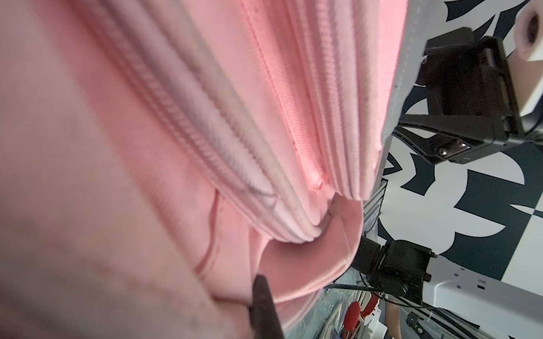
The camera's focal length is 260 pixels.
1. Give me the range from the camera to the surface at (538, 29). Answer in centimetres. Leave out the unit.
19.4
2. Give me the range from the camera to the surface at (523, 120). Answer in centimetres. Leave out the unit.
23.2
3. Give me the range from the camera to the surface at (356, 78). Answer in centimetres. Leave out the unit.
7.1
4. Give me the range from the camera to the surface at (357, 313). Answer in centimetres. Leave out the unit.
84.2
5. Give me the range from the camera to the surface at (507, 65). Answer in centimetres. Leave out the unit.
23.0
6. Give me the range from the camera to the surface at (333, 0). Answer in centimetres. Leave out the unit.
5.4
